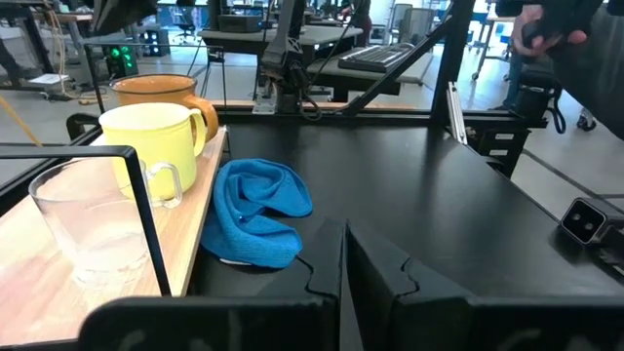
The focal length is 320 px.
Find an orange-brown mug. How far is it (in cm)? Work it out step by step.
Location: (146, 88)
Edges: (125, 78), (217, 116)
Apparent size = sqrt((217 - 125)^2 + (116 - 78)^2) = 100 px
Real size: about 13.1 cm
Depth = focal length * real size / apparent size = 320 * 13.1 / 100 = 41.9 cm
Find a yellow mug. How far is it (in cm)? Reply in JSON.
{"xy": [148, 126], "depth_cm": 30.3}
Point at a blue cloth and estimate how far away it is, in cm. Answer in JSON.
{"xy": [258, 185], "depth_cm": 44.6}
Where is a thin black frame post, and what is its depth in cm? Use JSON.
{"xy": [464, 19], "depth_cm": 63.7}
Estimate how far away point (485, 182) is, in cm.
50.4
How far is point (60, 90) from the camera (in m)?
3.37
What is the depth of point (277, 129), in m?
0.68
